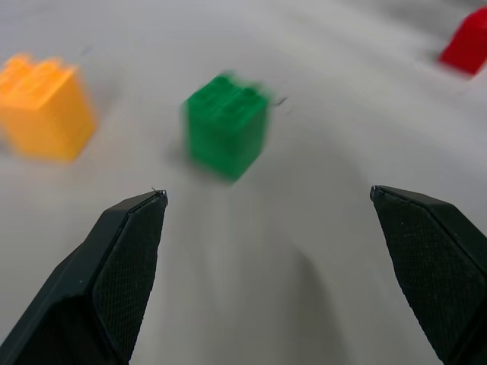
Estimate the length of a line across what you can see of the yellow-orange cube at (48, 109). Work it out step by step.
True span ≈ 5.1 cm
Endpoints: (48, 59), (48, 158)
Span in the image = 158 - 59 = 99 px
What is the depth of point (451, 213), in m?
0.071
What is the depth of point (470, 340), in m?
0.060
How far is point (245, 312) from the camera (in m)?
0.118
